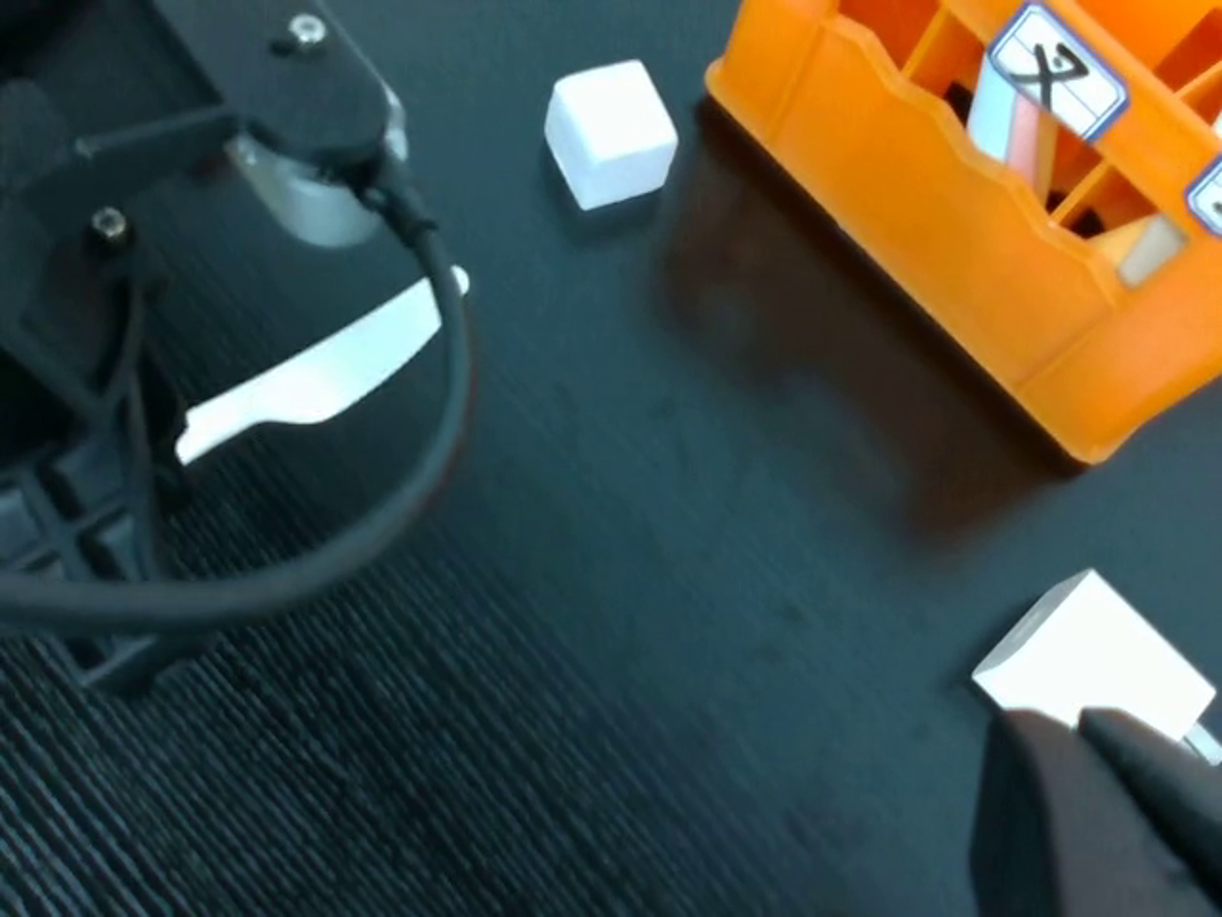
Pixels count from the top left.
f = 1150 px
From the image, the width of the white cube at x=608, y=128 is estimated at 4 centimeters.
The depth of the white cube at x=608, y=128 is 40 centimeters.
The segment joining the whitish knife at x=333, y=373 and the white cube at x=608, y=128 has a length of 13 centimeters.
